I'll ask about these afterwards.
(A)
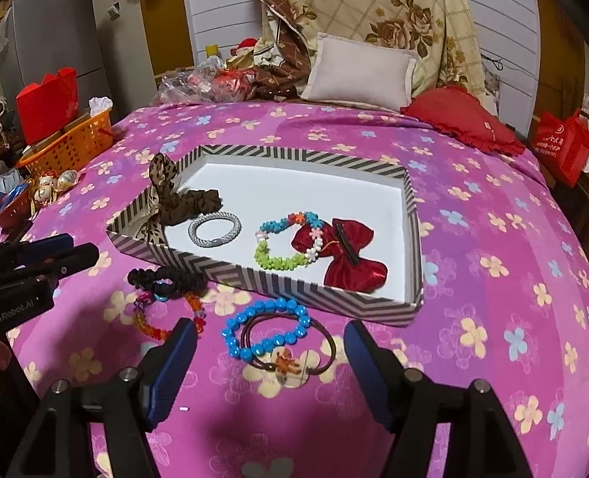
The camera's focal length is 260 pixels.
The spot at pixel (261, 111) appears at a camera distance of 0.651 meters.
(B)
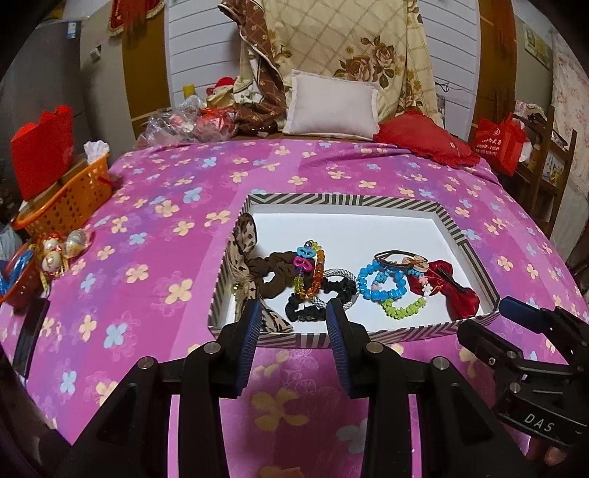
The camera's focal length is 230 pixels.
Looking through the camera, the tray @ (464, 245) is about 0.265 meters away.
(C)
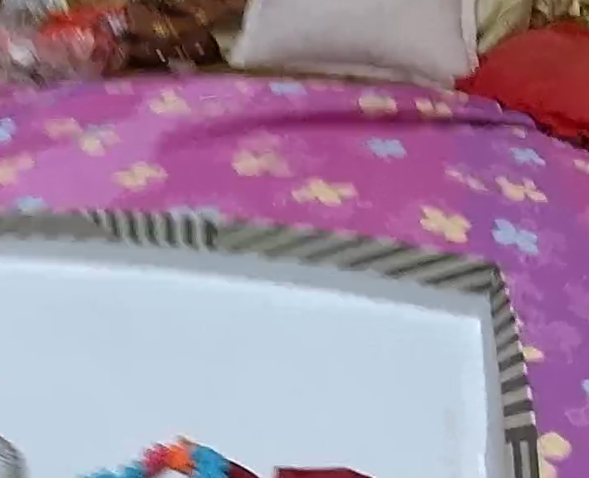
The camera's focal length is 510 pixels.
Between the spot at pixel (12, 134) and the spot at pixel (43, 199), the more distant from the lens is the spot at pixel (12, 134).
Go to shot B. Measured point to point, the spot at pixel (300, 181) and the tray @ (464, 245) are 0.333 meters apart.
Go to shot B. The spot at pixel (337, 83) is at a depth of 0.827 meters.
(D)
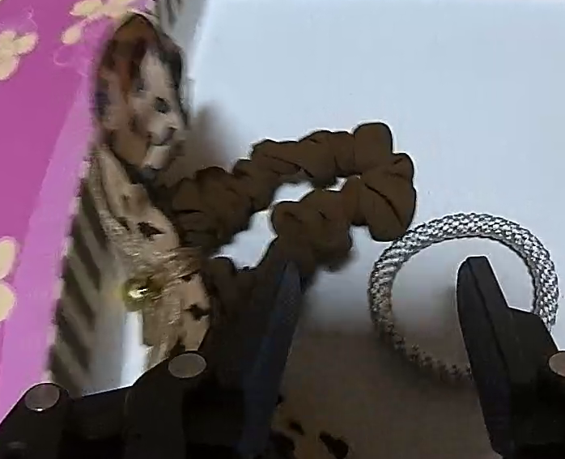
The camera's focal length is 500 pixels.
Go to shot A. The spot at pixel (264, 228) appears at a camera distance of 0.271 meters.
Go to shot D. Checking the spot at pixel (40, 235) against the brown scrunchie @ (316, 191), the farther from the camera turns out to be the spot at pixel (40, 235).
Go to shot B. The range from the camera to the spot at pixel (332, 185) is 0.440 meters.
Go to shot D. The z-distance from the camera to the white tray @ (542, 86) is 0.181 meters.
